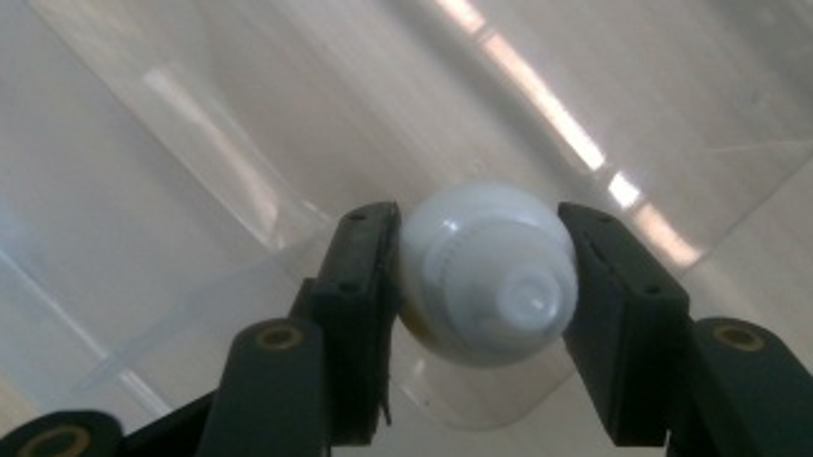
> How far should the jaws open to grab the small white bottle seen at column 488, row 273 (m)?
Somewhere near 0.027 m.
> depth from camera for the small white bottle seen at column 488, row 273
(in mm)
I'd estimate 80 mm.
